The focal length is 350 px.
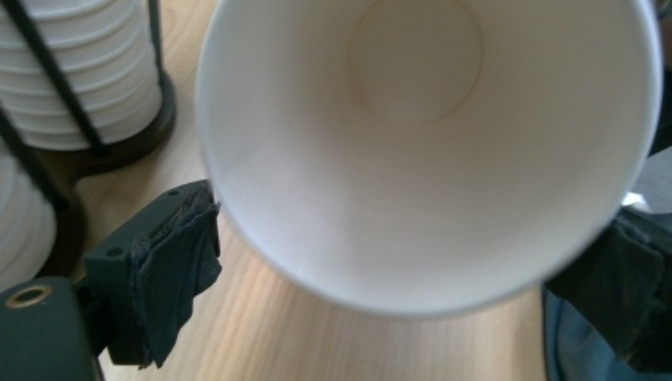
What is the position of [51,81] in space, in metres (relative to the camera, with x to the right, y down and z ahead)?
(-0.123, -0.047, 0.148)

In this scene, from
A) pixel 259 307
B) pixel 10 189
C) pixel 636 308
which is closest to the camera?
pixel 636 308

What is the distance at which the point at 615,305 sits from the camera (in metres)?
0.067

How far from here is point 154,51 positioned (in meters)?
0.204

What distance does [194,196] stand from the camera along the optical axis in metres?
0.083

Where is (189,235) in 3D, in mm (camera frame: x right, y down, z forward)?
(-33, 10, 78)

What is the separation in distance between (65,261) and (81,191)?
4.6 centimetres

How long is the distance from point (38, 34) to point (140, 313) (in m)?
0.131

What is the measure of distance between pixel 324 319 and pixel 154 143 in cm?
15.2

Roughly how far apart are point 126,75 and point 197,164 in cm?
6.7

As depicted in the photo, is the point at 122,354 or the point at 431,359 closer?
the point at 122,354

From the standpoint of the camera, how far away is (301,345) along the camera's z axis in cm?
19.1

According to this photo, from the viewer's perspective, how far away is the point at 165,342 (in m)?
0.073

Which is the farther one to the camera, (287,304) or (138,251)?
(287,304)

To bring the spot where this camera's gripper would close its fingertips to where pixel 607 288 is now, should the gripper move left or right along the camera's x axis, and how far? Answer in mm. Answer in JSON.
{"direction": "right", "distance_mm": 44}

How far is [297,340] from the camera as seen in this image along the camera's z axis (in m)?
0.192

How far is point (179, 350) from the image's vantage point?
17.3 centimetres

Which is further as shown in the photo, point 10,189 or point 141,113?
point 141,113

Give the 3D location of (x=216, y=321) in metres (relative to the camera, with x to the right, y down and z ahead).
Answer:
(-0.064, 0.070, 0.184)

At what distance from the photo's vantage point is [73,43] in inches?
5.69

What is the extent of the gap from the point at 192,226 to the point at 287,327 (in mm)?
134

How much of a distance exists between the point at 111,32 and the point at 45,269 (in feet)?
0.379

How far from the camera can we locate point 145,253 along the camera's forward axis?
0.214ft

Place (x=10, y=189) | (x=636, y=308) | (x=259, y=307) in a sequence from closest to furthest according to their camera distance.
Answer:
1. (x=636, y=308)
2. (x=10, y=189)
3. (x=259, y=307)

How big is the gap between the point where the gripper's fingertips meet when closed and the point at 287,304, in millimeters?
111

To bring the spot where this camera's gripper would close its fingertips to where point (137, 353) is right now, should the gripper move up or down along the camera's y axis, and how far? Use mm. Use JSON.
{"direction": "down", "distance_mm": 24}

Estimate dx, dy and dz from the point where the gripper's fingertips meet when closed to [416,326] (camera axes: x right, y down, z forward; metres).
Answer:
(0.041, 0.078, 0.103)
